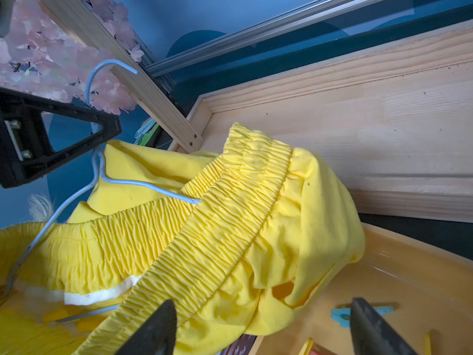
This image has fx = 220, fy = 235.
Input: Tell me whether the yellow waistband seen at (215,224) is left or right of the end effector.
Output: Left
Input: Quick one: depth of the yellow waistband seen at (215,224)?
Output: 16 cm
